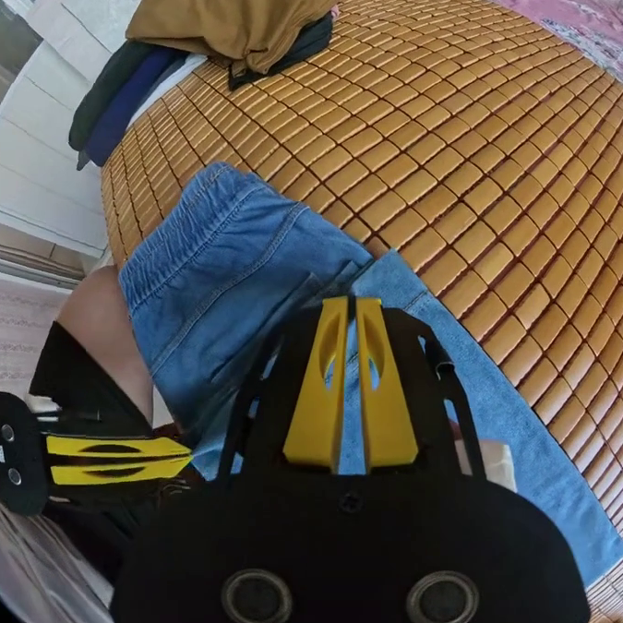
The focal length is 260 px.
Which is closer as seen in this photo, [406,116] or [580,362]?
[580,362]

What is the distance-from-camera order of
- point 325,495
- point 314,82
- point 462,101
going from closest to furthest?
point 325,495, point 462,101, point 314,82

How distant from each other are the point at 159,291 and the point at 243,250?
0.098 metres

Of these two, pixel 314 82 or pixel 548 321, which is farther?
pixel 314 82

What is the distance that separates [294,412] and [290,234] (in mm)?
174

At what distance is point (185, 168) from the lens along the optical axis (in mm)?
317

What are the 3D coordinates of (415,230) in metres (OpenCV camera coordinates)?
(0.092, -0.073, 0.211)

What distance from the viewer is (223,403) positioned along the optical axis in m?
0.229

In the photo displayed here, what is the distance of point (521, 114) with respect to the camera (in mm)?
184

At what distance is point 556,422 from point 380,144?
1.074 feet

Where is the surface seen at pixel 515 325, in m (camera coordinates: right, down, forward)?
(0.174, 0.014, 0.177)

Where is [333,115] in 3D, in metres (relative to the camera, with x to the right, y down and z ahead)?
(0.018, -0.230, 0.252)

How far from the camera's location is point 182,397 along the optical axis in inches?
9.63

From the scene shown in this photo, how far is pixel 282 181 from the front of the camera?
258 mm

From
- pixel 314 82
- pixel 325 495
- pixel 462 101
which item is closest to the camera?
pixel 325 495

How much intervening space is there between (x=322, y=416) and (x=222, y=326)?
0.179m

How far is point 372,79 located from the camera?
245 mm

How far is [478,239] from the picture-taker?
0.195m

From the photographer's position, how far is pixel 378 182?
0.226 m

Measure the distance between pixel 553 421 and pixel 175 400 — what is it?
14.45 inches

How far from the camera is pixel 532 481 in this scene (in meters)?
0.143

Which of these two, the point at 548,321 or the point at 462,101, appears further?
the point at 462,101

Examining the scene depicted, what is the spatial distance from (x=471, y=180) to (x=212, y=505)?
29.1 cm
